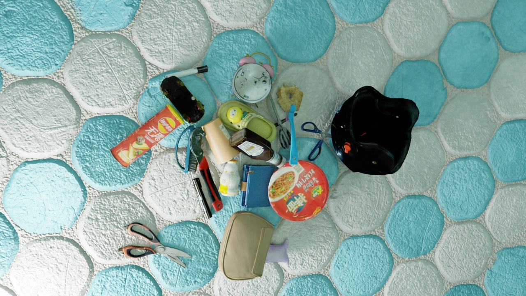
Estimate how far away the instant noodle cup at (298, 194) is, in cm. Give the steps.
Edge pixels: (299, 160), (299, 221)
True span across the view ≈ 19.2 cm
Span in the image = 221 - 160 = 61 px
Focal length ≈ 380 px
Depth = focal length * true span / span in the image = 380 * 19.2 / 61 = 119.6 cm
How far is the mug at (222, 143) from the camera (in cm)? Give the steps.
Edge pixels: (209, 121), (229, 160)
True span across the view ≈ 12.9 cm
Span in the image = sqrt((229 - 209)^2 + (160 - 121)^2) = 44 px
Depth = focal length * true span / span in the image = 380 * 12.9 / 44 = 111.4 cm
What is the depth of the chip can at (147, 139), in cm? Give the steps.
Edge pixels: (117, 160), (178, 112)
True span across the view ≈ 22.5 cm
Span in the image = sqrt((178 - 117)^2 + (160 - 112)^2) = 78 px
Depth = focal length * true span / span in the image = 380 * 22.5 / 78 = 109.6 cm
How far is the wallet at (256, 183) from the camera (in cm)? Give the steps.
Edge pixels: (258, 165), (258, 207)
True span across the view ≈ 13.1 cm
Span in the image = 207 - 165 = 42 px
Depth = focal length * true span / span in the image = 380 * 13.1 / 42 = 118.5 cm
